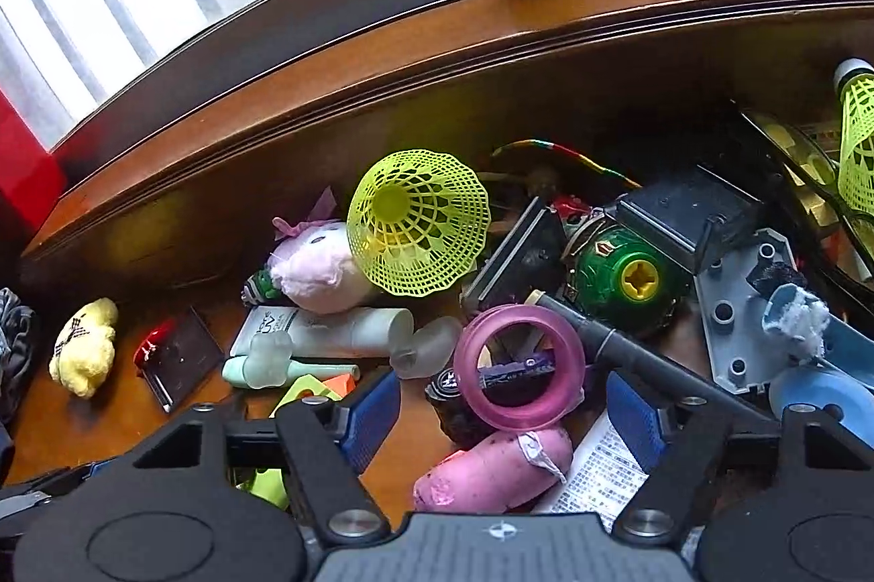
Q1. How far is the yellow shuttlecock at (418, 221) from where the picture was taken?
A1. That's 22.3cm.

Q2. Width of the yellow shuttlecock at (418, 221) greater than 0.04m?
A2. Yes

